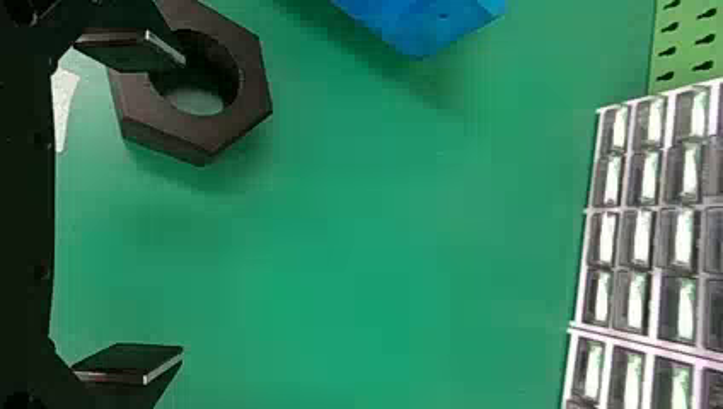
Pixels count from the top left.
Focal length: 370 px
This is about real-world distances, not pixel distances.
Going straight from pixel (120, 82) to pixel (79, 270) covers twelve centimetres.
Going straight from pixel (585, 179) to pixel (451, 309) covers thirty-one centimetres.
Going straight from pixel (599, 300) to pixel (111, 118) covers fifty-five centimetres.
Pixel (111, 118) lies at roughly twenty-three centimetres from the camera.
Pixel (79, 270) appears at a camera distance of twenty-two centimetres.
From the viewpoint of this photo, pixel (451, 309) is thirty-eight centimetres away.
